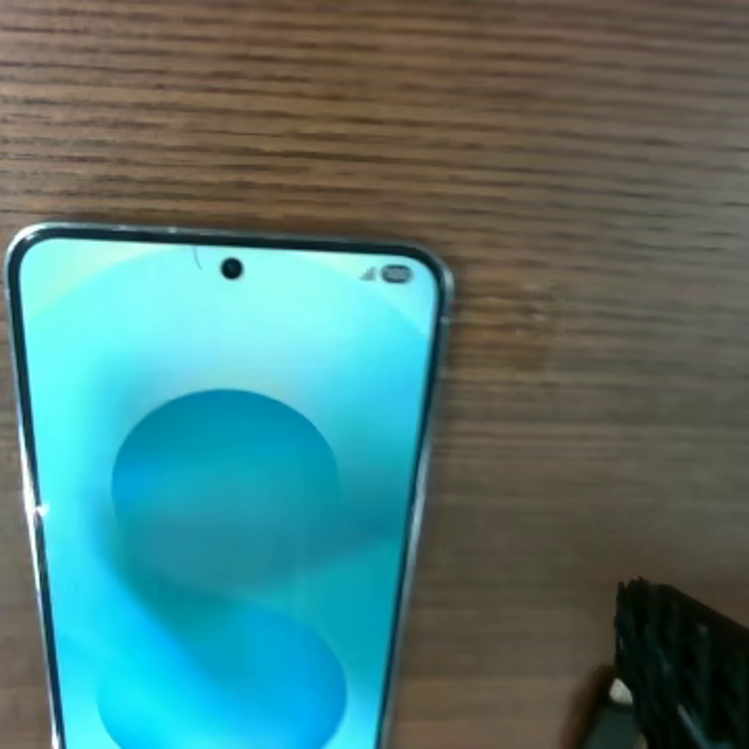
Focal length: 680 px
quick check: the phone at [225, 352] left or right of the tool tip Left.
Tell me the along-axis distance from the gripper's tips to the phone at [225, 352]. 3.2 centimetres.
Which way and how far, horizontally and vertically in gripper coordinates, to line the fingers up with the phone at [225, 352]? 1.4 centimetres to the left / 2.6 centimetres up.
